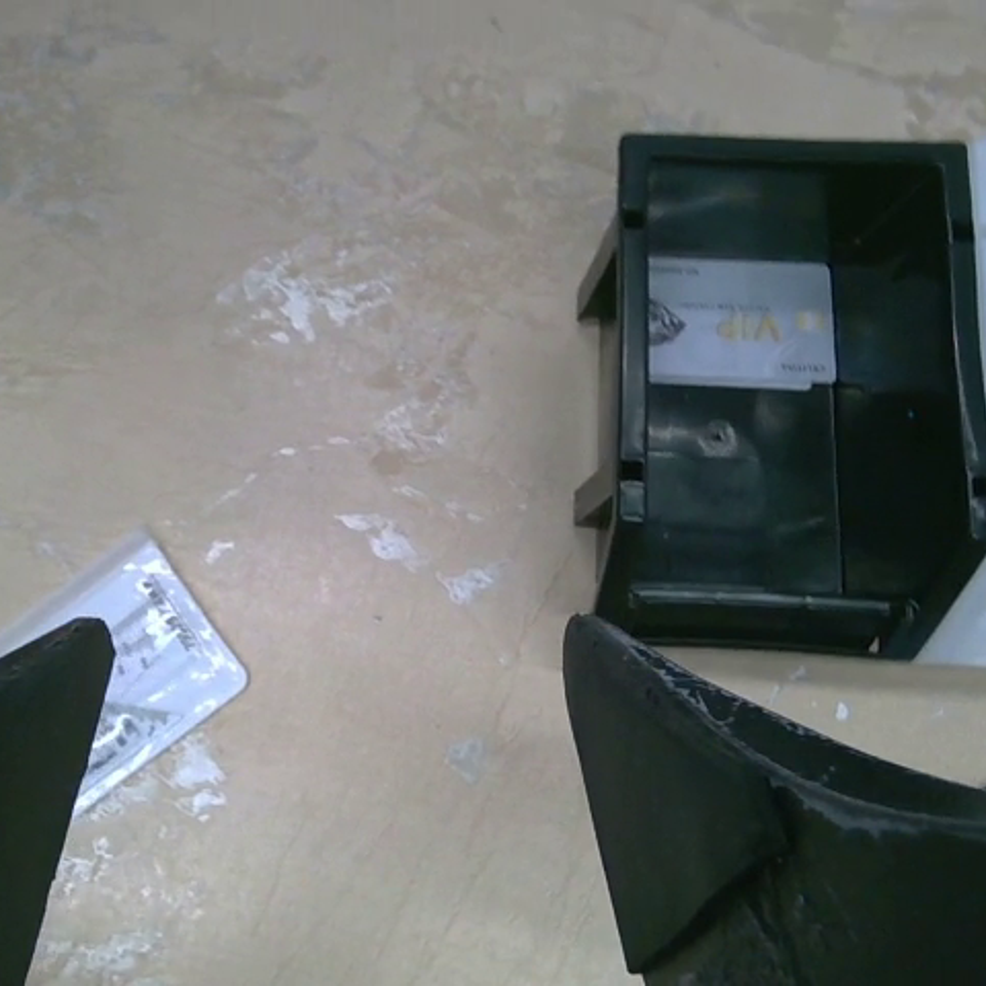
If the gripper moves 20 cm in the direction it points, is it still short of the white printed packet located at (132, 680), or not? Write 1 for yes and 0 for no.
Answer: 0
hmm, the white printed packet located at (132, 680)... left of my hand or right?
Answer: left
